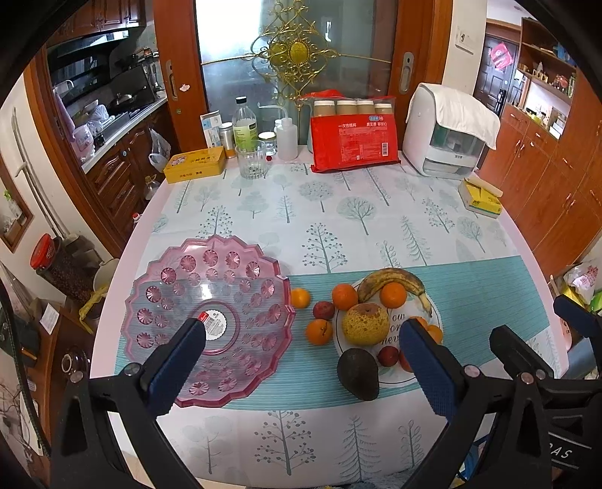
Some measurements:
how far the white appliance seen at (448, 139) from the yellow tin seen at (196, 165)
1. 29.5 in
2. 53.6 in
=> 1.
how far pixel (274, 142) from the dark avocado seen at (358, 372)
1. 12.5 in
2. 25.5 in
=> 2.
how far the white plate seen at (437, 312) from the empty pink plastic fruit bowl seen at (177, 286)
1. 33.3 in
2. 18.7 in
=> 2.
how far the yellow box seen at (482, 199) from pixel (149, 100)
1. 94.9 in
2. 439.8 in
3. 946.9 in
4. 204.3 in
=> 1.
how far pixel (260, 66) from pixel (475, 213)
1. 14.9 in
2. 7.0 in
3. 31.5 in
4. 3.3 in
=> 3.
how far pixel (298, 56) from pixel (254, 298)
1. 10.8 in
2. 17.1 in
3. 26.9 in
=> 3.
